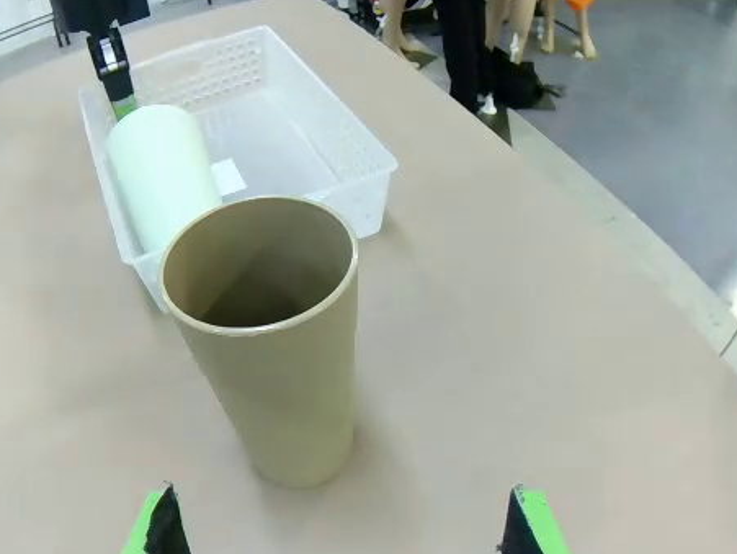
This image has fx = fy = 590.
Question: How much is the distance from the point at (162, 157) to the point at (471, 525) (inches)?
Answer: approximately 13.6 in

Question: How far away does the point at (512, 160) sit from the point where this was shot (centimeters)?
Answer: approximately 56.9 cm

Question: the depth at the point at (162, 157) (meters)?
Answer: approximately 0.440 m

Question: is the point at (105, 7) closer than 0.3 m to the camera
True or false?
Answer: false

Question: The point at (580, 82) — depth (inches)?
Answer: approximately 99.4 in

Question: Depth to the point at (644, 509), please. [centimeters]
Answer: approximately 31.4 cm

